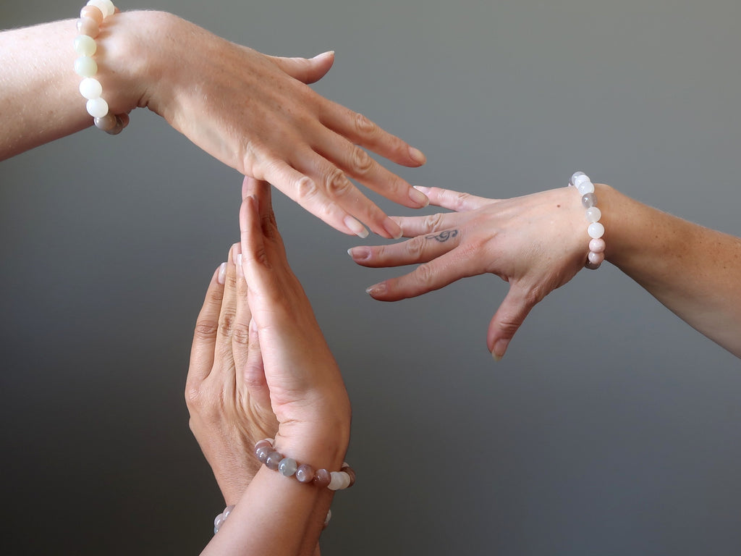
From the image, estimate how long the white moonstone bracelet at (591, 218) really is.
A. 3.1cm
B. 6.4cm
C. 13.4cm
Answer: B
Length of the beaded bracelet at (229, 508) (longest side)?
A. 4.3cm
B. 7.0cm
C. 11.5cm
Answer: B
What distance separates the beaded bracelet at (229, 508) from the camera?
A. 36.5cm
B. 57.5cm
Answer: B
